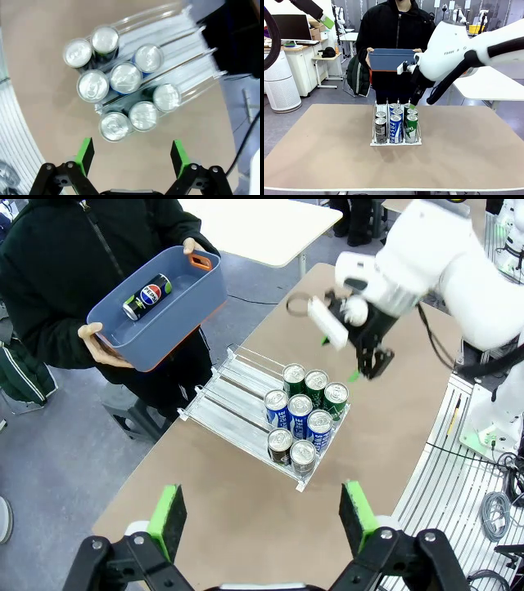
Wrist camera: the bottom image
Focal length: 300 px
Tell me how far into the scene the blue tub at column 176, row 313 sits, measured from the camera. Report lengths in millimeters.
Approximately 530mm.
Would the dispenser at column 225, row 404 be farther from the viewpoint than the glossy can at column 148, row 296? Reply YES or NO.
YES
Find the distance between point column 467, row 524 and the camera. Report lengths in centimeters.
I'd say 65.5cm.
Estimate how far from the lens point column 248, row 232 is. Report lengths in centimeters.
The depth is 121.9cm.
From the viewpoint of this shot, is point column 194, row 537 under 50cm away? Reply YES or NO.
NO
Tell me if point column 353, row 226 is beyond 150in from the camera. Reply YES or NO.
NO
